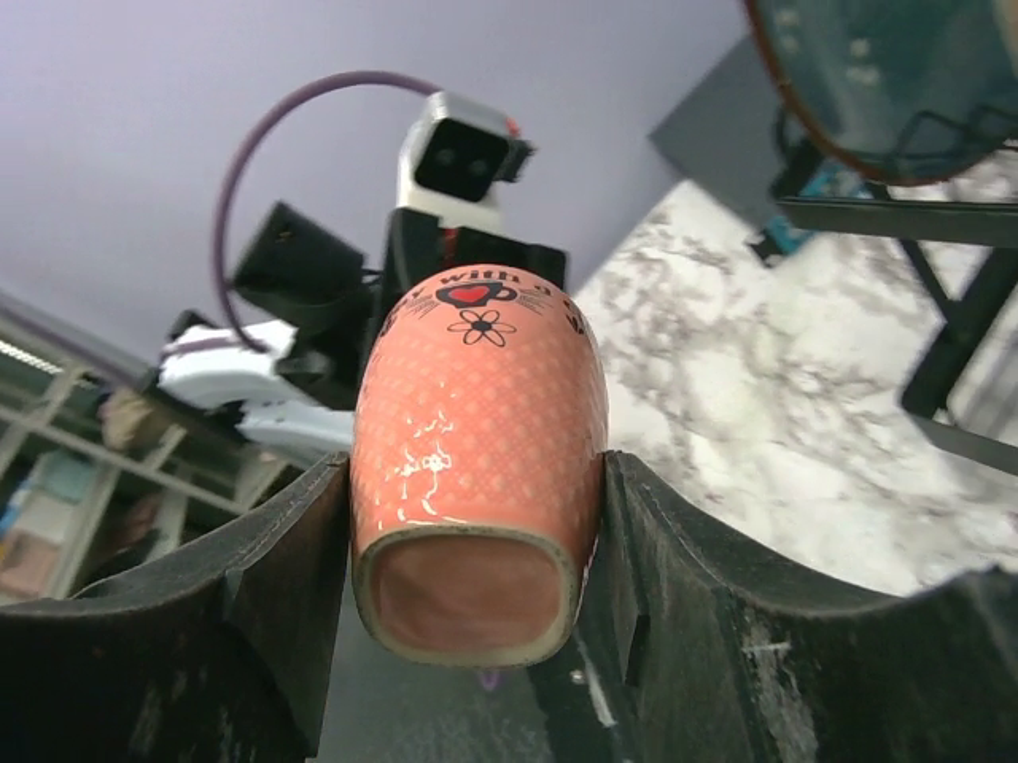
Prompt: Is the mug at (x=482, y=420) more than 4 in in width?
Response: no

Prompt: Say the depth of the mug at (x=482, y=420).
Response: 4.9 in

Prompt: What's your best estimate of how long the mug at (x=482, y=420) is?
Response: 3.7 in

